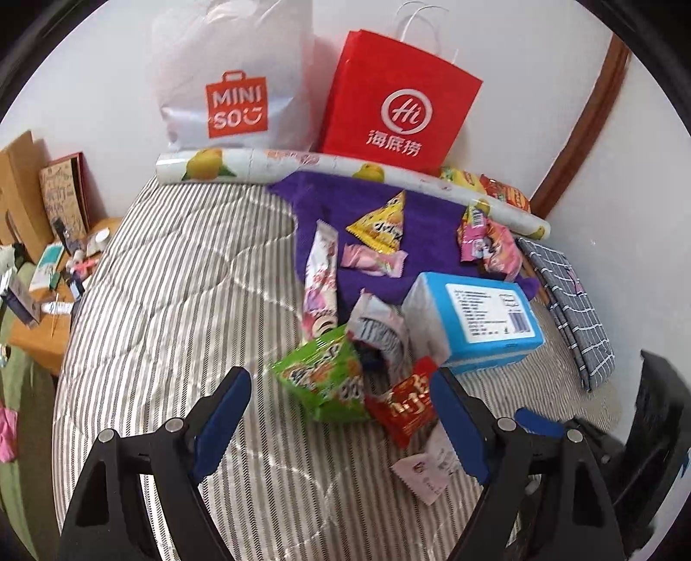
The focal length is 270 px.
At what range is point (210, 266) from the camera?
257mm

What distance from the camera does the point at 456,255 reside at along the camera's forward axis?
0.38 metres

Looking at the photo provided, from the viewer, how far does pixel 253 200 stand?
345 mm

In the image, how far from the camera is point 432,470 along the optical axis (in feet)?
0.55

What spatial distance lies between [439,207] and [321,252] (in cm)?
30.9

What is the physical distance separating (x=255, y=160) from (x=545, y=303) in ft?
1.79

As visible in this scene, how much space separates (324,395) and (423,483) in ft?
0.37

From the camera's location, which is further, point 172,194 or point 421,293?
point 172,194

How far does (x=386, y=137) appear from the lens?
1.253 ft

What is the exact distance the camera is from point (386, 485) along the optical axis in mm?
172

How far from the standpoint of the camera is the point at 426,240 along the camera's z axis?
1.245 ft

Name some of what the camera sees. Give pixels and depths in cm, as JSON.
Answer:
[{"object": "blue box", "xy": [480, 317], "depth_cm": 22.6}]

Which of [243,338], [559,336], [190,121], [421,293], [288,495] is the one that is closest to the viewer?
[288,495]

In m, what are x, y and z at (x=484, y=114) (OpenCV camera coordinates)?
(0.331, -0.429, 0.435)

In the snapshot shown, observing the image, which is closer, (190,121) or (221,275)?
(221,275)

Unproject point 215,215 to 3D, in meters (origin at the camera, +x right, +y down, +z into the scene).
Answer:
(-0.162, -0.109, 0.305)

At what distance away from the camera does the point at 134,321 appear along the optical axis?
0.641 feet

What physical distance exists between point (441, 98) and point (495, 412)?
458 millimetres
